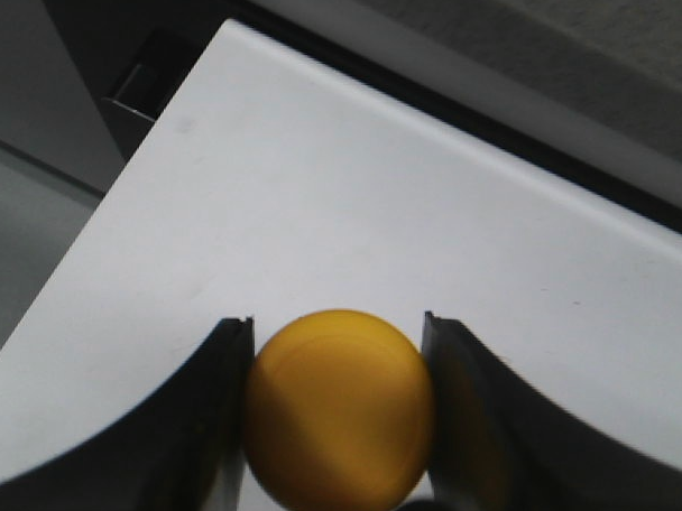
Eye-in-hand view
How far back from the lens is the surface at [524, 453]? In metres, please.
0.073 m
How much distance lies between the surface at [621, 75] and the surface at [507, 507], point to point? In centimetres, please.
22.3 cm
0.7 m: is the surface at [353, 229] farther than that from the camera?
No
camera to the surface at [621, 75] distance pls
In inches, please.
9.5 in
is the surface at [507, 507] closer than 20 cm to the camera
Yes
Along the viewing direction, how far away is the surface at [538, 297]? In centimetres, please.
30.5 cm
